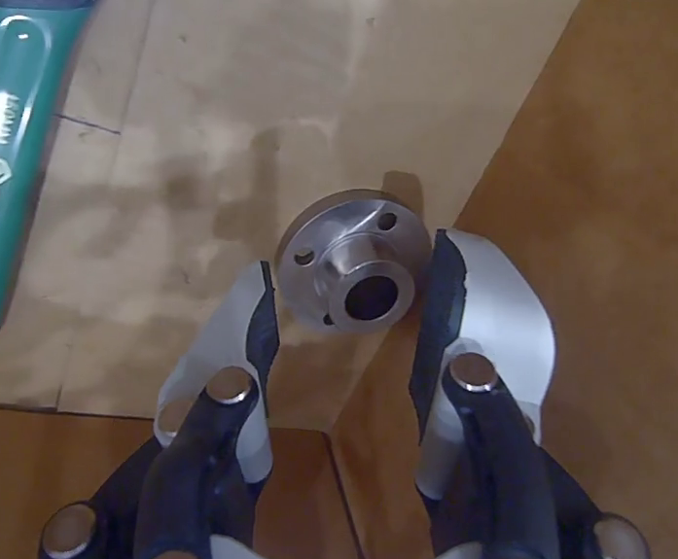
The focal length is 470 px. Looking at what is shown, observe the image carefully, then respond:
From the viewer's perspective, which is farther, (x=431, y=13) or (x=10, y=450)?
(x=10, y=450)

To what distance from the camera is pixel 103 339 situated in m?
0.163

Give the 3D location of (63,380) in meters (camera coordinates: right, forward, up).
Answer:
(-0.100, 0.169, -0.037)

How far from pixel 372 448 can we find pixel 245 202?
10.8 cm

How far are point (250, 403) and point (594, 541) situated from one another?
6.0 centimetres

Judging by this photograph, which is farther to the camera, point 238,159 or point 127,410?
point 127,410

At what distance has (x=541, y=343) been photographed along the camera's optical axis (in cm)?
9.7

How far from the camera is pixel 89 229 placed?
0.140 m

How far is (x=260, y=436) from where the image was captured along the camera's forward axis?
0.087m

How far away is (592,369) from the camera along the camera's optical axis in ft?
0.364

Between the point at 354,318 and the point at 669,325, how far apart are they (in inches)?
3.59

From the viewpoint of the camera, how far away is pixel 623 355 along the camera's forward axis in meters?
0.105

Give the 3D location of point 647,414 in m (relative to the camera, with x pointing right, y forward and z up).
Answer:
(0.067, 0.097, -0.030)

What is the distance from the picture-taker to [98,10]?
0.359 ft

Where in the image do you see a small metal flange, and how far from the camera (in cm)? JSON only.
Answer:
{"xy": [345, 273], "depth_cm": 14.6}

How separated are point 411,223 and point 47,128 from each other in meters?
0.104

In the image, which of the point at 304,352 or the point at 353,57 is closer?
the point at 353,57

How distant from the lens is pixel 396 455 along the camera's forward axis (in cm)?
17.2

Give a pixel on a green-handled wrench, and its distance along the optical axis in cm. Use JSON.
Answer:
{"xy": [5, 147], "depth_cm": 11.7}
